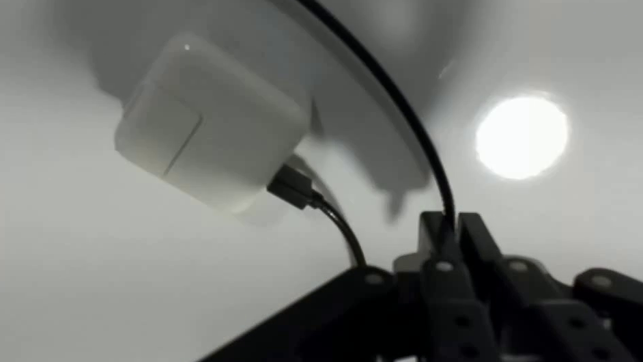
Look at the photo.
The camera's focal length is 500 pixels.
Counting pixel rows from the top of the image, which of the block at <216, 128> or the dark connector has the higher row index?
the dark connector
Looking from the bottom of the picture upward, is the dark connector seen later than the block at <216, 128>?
no
